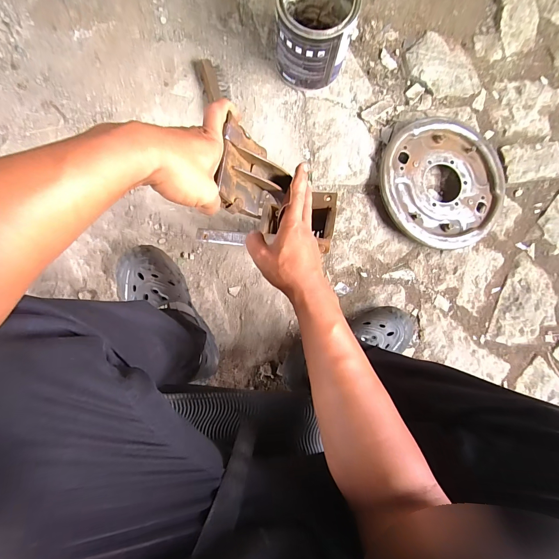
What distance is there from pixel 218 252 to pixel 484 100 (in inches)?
29.75

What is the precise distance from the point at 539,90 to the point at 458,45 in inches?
9.34

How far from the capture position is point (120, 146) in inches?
8.42

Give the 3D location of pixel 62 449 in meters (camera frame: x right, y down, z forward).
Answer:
(-0.137, 0.107, 0.195)

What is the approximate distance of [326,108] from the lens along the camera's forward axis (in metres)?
0.683

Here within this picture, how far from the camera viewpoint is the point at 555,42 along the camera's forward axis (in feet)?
2.605

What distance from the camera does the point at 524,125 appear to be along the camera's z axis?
763 mm

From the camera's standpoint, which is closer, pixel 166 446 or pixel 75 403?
pixel 75 403

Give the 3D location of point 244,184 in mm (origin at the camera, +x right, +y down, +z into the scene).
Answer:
(-40, -109, 356)

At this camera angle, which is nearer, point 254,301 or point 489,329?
point 254,301

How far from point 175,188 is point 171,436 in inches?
8.48

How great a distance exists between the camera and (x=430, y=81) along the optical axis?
741mm

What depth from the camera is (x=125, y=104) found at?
0.636 meters

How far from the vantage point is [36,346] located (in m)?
0.197

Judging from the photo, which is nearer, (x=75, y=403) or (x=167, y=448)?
(x=75, y=403)

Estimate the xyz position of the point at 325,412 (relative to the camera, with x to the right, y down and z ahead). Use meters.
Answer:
(0.047, 0.136, 0.316)

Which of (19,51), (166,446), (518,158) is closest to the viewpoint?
(166,446)

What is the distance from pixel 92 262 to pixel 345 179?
55.4cm

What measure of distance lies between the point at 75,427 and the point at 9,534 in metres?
0.066

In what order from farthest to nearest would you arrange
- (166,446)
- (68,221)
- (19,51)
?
1. (19,51)
2. (166,446)
3. (68,221)

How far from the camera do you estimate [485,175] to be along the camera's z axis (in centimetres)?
71.0

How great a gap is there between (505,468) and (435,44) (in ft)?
2.948

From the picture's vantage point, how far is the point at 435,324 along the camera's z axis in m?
0.697
